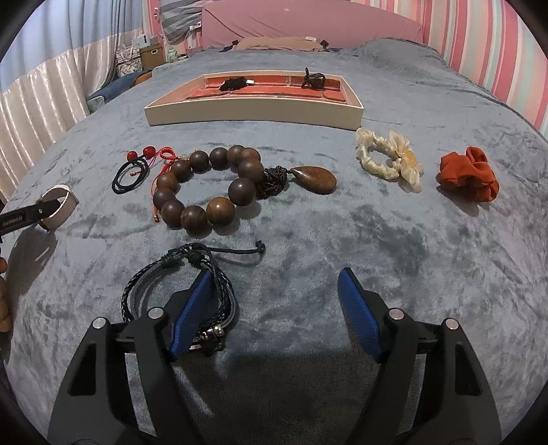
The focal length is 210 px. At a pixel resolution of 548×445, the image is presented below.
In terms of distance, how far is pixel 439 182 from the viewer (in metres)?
0.18

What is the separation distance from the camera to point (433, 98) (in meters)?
0.42

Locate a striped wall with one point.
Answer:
(486, 37)

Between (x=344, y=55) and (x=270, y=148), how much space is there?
139.1 cm

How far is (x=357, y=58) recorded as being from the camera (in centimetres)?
102.4

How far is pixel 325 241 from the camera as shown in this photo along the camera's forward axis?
0.14 metres

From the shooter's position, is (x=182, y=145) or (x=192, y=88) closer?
(x=182, y=145)

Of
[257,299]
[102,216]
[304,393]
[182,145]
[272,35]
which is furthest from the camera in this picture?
[272,35]

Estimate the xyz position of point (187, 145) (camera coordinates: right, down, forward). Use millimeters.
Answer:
(-102, -85, 226)

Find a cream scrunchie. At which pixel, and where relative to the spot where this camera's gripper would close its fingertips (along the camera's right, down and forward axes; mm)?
(387, 159), offset (129, -104, 83)

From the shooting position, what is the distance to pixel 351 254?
13.6 cm

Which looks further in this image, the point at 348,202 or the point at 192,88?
the point at 192,88

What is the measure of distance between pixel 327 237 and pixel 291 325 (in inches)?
2.61

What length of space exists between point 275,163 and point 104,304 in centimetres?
18.8

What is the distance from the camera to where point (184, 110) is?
0.869 feet

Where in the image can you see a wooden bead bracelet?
[205, 191]

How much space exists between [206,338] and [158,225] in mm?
97

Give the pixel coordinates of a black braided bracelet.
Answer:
[225, 291]

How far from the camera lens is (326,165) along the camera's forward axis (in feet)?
0.65

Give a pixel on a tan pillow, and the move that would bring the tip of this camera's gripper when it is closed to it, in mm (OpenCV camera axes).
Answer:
[277,42], offset (26, -1368, 1076)

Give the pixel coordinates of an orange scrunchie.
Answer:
(467, 173)

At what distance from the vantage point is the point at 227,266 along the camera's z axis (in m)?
0.13

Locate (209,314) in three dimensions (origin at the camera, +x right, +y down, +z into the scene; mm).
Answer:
(-35, 52, 103)
